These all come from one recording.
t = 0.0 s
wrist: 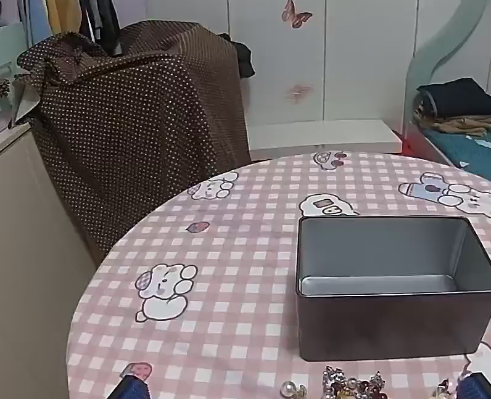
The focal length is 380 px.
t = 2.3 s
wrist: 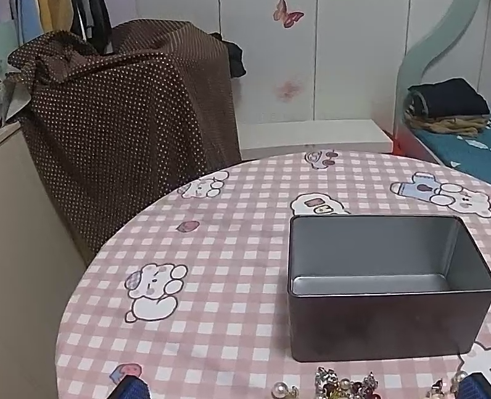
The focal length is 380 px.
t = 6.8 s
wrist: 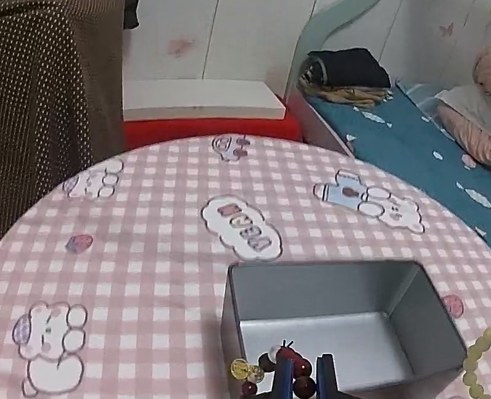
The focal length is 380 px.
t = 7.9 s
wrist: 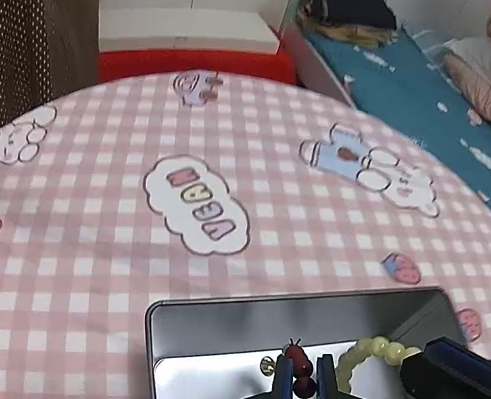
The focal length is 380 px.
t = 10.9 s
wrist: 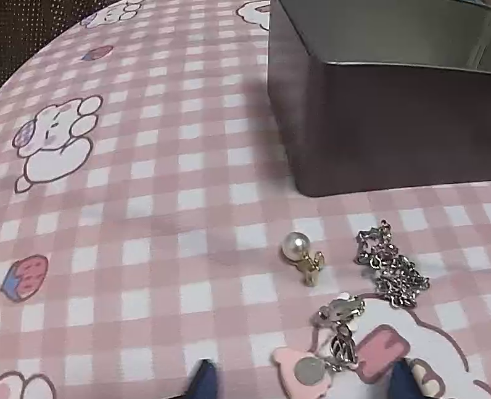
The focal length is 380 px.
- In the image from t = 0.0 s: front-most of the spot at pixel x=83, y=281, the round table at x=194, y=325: the round table at x=194, y=325
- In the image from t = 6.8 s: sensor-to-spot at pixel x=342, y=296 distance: 27.6cm
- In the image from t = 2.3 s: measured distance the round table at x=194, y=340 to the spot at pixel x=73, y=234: 100.9cm
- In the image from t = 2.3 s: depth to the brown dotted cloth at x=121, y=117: 91.8cm
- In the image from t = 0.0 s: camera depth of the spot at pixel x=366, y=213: 43.0cm
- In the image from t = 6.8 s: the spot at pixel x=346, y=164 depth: 50.1cm
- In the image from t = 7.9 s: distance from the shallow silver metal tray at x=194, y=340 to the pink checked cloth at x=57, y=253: 11.4cm
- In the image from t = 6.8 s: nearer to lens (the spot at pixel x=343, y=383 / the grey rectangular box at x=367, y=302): the spot at pixel x=343, y=383
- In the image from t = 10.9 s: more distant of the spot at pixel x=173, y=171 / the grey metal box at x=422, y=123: the spot at pixel x=173, y=171
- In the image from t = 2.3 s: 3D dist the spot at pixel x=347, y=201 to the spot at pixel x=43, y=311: 87.3cm
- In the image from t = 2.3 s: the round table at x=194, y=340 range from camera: 29.2cm
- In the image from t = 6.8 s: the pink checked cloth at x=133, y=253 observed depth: 32.6cm
